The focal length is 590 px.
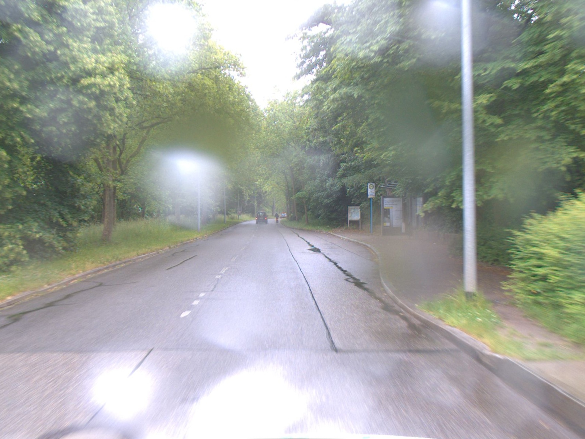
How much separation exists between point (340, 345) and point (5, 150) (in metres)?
12.8

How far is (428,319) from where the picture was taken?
8474 mm

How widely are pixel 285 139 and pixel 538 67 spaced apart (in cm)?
5269

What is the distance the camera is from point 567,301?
7.28m

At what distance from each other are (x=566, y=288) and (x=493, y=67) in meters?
5.43

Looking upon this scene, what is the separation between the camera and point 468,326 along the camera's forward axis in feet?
24.3

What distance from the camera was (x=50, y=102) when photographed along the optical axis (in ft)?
53.6

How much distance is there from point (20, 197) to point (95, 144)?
2718mm

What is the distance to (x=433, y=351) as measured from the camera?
693cm

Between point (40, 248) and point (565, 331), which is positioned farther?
point (40, 248)

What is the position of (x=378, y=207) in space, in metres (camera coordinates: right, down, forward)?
(6.20, -0.85, 42.57)

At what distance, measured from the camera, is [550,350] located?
5.85m

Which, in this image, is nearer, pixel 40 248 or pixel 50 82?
pixel 50 82

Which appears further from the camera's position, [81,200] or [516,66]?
[81,200]

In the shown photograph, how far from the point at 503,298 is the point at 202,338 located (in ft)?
18.7

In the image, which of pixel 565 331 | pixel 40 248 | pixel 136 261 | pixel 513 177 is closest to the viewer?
pixel 565 331

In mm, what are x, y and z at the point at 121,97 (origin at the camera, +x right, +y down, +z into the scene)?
(-5615, -3808, 19370)

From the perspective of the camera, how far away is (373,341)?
744 centimetres

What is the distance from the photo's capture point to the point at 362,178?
1495 inches

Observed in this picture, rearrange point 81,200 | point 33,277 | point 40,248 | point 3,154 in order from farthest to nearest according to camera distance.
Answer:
1. point 81,200
2. point 40,248
3. point 3,154
4. point 33,277

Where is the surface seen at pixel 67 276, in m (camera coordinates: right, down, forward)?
(-5.60, 1.34, 14.72)

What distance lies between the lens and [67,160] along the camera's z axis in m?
19.1

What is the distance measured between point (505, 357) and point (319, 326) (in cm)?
314
